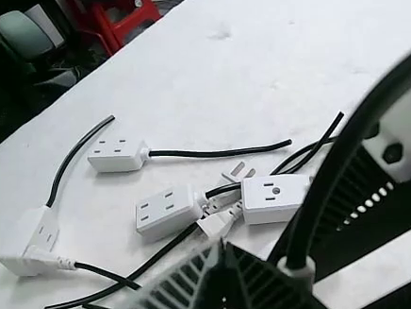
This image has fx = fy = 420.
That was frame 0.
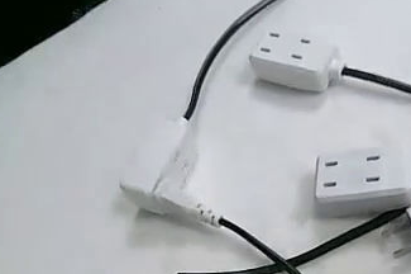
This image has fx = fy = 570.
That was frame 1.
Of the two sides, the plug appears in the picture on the right.
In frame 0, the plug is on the left.
